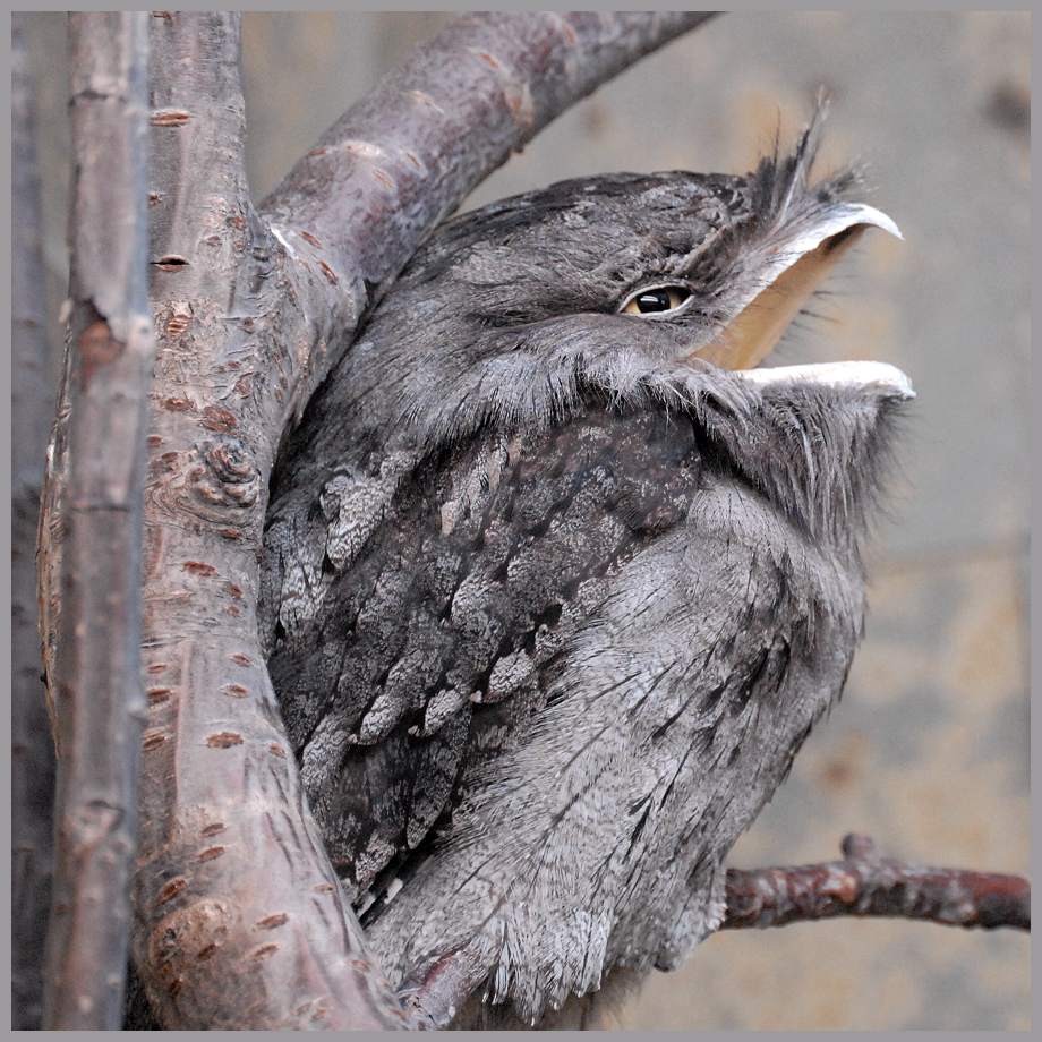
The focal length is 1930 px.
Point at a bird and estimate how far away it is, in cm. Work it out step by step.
Pixel: (572, 568)
Edge pixels: (436, 1016), (817, 112)
Span in the image = √((817 - 436)² + (1016 - 112)²) = 981 px
Actual span ≈ 25.7 cm
Depth = focal length · actual span / span in the image = 1930 · 25.7 / 981 = 50.6 cm
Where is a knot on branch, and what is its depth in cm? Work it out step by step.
Pixel: (225, 476)
Edge pixels: (221, 437), (230, 509)
Span in the image = √((230 - 221)² + (509 - 437)²) = 73 px
Actual span ≈ 1.6 cm
Depth = focal length · actual span / span in the image = 1930 · 1.6 / 73 = 42.3 cm
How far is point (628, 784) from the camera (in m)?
0.50
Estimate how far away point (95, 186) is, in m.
0.33
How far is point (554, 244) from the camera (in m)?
0.54
